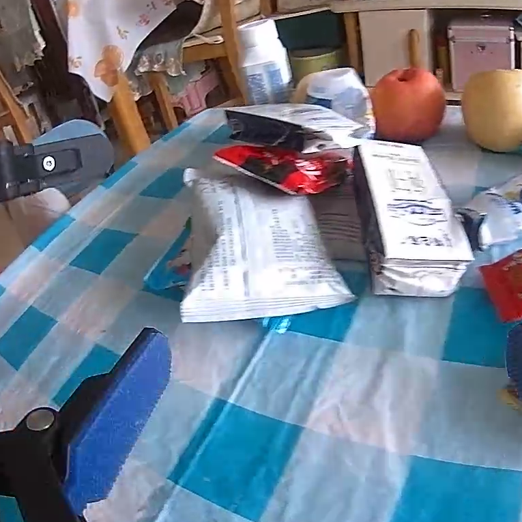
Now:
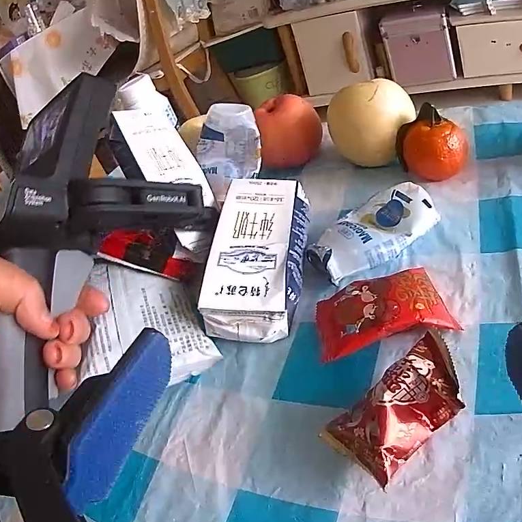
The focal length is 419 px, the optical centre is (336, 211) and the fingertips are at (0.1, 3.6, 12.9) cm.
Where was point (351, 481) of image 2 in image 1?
out of view
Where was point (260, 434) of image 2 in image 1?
[433, 395]
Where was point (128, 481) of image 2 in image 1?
[258, 453]
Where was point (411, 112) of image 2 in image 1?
out of view
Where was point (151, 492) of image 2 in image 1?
[295, 464]
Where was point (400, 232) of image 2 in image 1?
out of view
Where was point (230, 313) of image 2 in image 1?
[417, 263]
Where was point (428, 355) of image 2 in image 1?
out of view
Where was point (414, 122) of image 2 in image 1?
out of view
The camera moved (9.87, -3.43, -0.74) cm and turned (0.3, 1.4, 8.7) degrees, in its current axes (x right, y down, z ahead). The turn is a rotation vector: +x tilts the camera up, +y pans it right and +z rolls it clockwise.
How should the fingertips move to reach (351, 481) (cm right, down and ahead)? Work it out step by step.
Match in image 1: out of view, so can't triangulate
Estimated depth ≈ 16.9 cm
Right of the camera ≈ 0.7 cm
Down from the camera ≈ 12.8 cm
From the fingertips = (right, down, depth) - fingertips = (0.7, 12.8, 16.9) - (0.1, 3.6, 12.9) = (0.6, 9.2, 4.0) cm
Between the fingers? no
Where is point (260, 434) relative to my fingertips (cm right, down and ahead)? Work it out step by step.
Match in image 1: (433, 395)
Lens distortion: too large to triangulate
Estimated depth ≈ 20.1 cm
Right of the camera ≈ -4.1 cm
Down from the camera ≈ 12.0 cm
From the fingertips = (right, down, depth) - fingertips = (-4.1, 12.0, 20.1) - (0.1, 3.6, 12.9) = (-4.2, 8.4, 7.2) cm
Between the fingers? no
